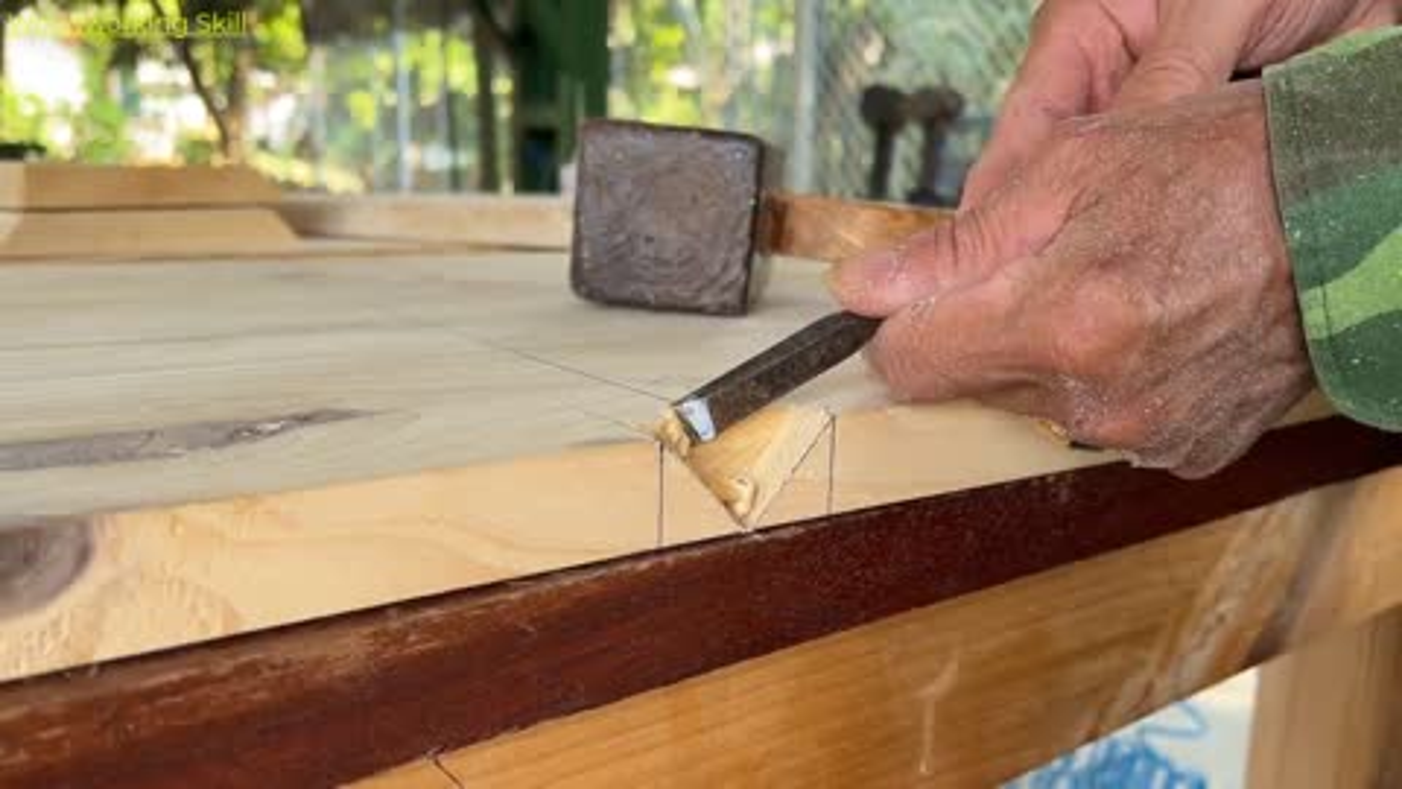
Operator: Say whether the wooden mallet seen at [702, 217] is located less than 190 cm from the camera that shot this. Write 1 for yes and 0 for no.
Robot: 1
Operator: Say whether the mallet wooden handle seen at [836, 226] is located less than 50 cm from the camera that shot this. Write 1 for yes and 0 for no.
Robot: 0
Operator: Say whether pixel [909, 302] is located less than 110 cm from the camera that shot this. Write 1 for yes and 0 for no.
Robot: 1
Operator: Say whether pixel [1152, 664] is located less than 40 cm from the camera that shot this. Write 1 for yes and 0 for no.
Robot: 0
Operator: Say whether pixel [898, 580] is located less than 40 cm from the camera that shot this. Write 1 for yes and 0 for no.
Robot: 0
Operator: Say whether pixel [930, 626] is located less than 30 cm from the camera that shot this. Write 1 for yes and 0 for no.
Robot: 0
